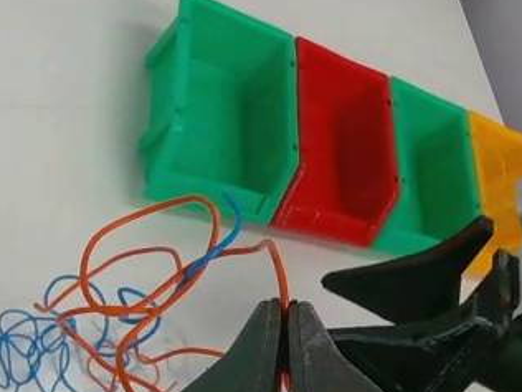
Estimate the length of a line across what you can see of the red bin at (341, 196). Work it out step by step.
True size ≈ 18.0 cm
Edge pixels: (332, 238), (354, 64)
Size in the image = sqrt((354 - 332)^2 + (238 - 64)^2) = 175 px
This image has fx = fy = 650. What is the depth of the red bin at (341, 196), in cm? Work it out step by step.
Depth = focal length * true size / size in the image = 650 * 18.0 / 175 = 66.9 cm
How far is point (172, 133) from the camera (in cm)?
50.8
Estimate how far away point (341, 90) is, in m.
0.68
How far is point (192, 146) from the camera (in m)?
0.60
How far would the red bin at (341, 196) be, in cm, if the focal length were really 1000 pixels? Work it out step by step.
Depth = focal length * true size / size in the image = 1000 * 18.0 / 175 = 102.9 cm
